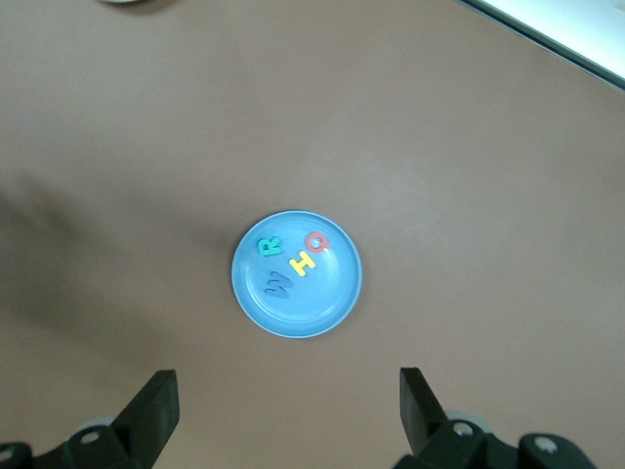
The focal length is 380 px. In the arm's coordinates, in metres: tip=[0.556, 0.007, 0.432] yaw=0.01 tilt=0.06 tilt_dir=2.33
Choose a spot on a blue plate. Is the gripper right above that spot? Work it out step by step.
Blue plate: at (322, 304)
Going straight down, the gripper lands at: (315, 253)
Gap right in the picture ≈ 0.010 m
Gap up in the picture ≈ -0.081 m
Picture right, in the arm's axes = (cos(yaw), sin(yaw)) = (cos(0.01), sin(0.01)) = (1.000, 0.010)
Picture up, in the arm's axes = (-sin(yaw), cos(yaw)) = (-0.010, 1.000)
Move = gap right × picture right + gap up × picture up = 0.010 × (1.000, 0.010) + (-0.081) × (-0.010, 1.000) = (0.011, -0.081) m
Goal = tip + move = (0.556, 0.007) + (0.011, -0.081) = (0.567, -0.074) m
Distance to move = √(0.011² + (-0.081)²) = 0.082 m
Lined up (within 0.02 m)? 0.082 ≥ 0.02, so no
